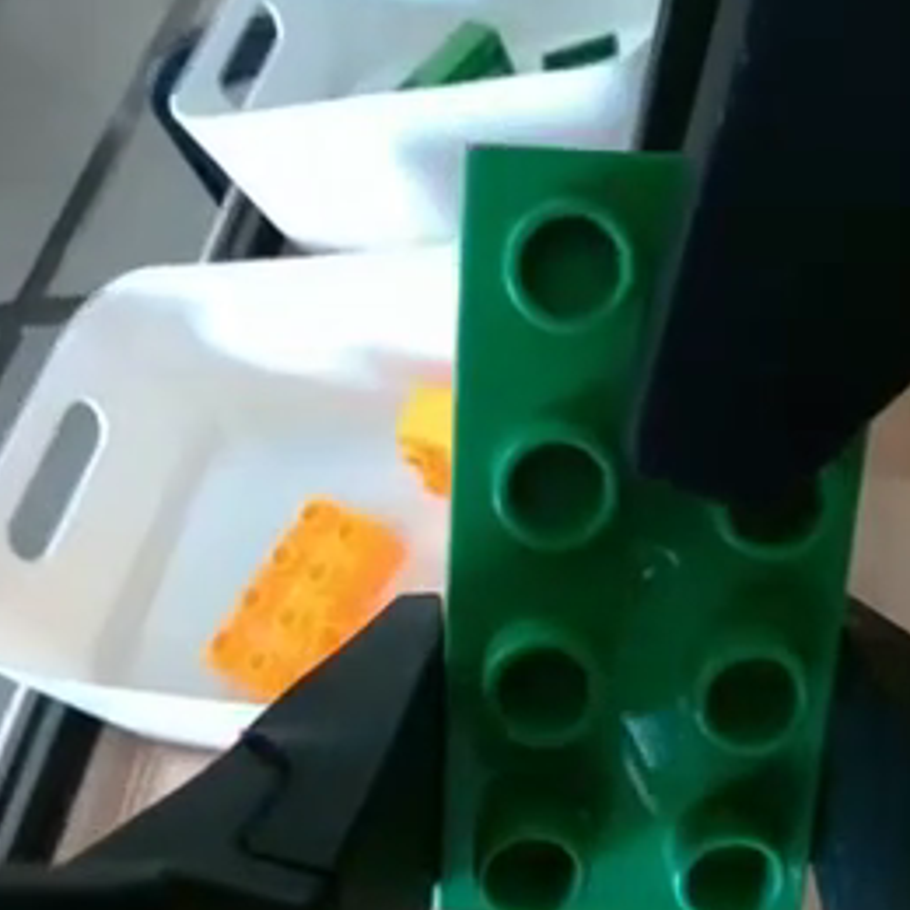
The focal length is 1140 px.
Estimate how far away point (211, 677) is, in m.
0.366
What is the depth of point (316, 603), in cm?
34.4
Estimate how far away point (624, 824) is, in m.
0.092
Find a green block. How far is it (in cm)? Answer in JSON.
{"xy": [642, 603], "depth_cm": 8.8}
